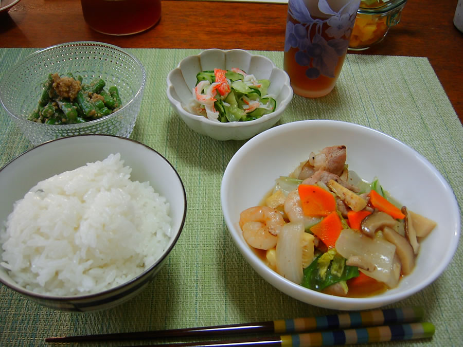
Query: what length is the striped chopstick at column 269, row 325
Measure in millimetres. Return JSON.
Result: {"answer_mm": 235}
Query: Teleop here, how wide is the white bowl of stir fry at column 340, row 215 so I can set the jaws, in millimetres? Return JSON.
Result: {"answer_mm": 165}
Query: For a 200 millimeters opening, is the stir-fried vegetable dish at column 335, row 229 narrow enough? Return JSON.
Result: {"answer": true}
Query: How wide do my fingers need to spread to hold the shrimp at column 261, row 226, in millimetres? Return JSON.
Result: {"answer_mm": 30}
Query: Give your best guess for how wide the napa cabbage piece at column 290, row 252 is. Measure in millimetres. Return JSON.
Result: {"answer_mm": 16}
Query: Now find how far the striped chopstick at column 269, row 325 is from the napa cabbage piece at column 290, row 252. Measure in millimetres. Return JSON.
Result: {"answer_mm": 47}
